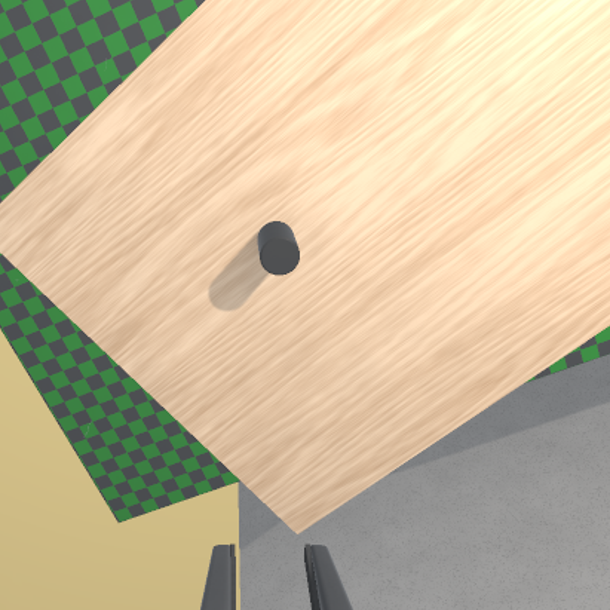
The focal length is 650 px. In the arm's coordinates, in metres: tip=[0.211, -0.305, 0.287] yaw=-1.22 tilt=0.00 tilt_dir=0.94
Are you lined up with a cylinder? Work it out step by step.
Cylinder: pixel (278, 248)
Spot straight below the gripper: (243, 210)
Gap right in the picture ≈ 0.023 m
Gap up in the picture ≈ -0.015 m
Picture right, in the arm's axes = (cos(yaw), sin(yaw)) = (cos(-1.22), sin(-1.22)) = (0.344, -0.939)
Picture up, in the arm's axes = (-sin(yaw), cos(yaw)) = (0.939, 0.344)
Move = gap right * picture right + gap up * picture up = 0.023 * (0.344, -0.939) + (-0.015) * (0.939, 0.344) = (-0.006, -0.027) m
Target = tip + move = (0.211, -0.305) + (-0.006, -0.027) = (0.205, -0.332) m
Length of the move = sqrt((-0.006)^2 + (-0.027)^2) = 0.028 m
Lined up (within 0.02 m)? 0.028 >= 0.02, so no
